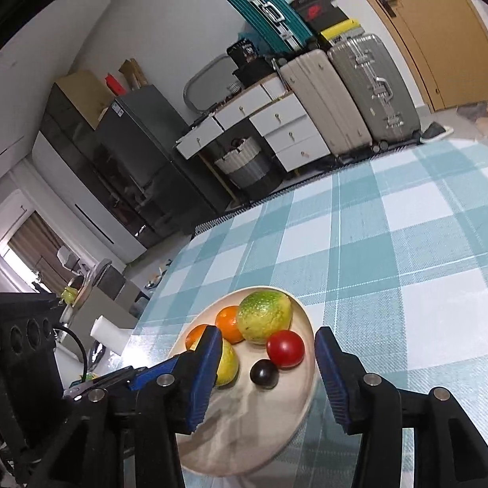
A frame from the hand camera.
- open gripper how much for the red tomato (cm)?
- around 3.1 cm
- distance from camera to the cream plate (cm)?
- around 18.4 cm
